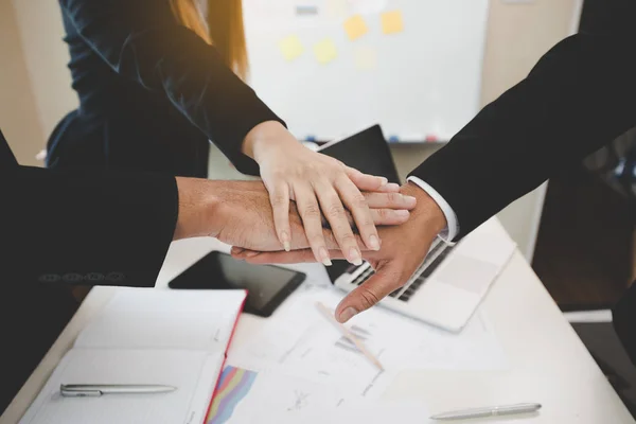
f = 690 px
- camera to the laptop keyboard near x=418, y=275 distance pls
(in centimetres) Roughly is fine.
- It's roughly 108 centimeters from the lens.
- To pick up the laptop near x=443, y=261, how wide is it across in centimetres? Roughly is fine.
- About 35 centimeters across.
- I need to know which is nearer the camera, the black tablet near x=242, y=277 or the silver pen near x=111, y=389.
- The silver pen is closer.
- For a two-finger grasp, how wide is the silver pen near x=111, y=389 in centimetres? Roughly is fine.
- Approximately 1 centimeter.
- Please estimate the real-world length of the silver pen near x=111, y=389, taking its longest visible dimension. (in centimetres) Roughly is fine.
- My estimate is 14 centimeters.
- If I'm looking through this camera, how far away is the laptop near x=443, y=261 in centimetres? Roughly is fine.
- The depth is 113 centimeters.
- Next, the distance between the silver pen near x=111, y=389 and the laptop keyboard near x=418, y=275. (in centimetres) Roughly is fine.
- Estimated: 48 centimeters.
